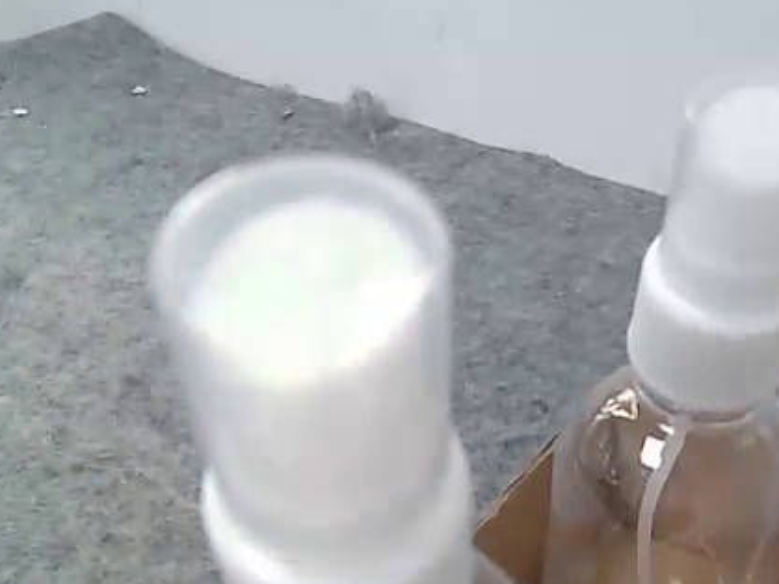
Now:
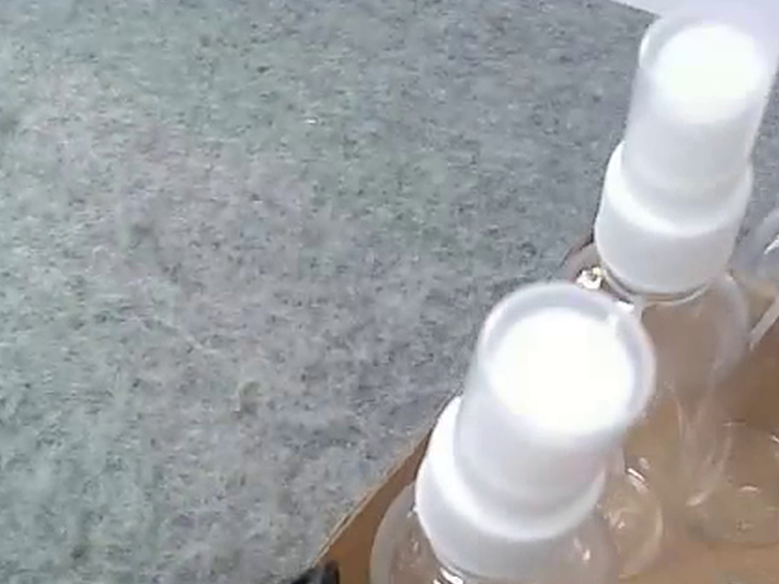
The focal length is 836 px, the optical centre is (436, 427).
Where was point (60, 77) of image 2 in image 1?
[72, 240]
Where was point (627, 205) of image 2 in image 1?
[668, 300]
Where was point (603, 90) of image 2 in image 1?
[612, 259]
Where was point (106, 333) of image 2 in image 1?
[81, 484]
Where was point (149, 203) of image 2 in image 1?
[145, 355]
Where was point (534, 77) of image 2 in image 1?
[543, 246]
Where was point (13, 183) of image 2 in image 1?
[9, 334]
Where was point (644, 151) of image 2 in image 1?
[688, 231]
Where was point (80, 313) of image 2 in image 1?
[56, 462]
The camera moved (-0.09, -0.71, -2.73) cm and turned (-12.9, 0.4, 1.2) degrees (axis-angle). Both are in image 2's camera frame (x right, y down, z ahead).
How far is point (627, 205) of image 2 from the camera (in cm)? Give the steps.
In image 1: (668, 300)
Lens distortion: small
Corrected for the turn = (668, 300) rotated by (12.9, -0.4, -1.2) degrees = (671, 92)
Shift in y = 92 − 205 = -113 px
Pixels from centre = 92 − 427 = -335 px
Depth = (focal length × move down − pixels from centre × move ahead) / shift = (836 × (-0.71) − (-335) × (-2.73)) / (-113) = (-593.56 − 914.55) / (-113) = -1508.11 / (-113) = 13.3 cm
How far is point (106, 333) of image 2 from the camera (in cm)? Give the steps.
In image 1: (81, 484)
Lens distortion: small
Corrected for the turn = (81, 484) rotated by (12.9, -0.4, -1.2) degrees = (70, 302)
Shift in x = 70 − 106 = -36 px
Pixels from centre = 70 − 436 = -366 px
Depth = (focal length × move right − pixels from centre × move ahead) / shift = (836 × (-0.09) − (-366) × (-2.73)) / (-36) = (-75.24 − 999.18) / (-36) = -1074.42 / (-36) = 29.8 cm
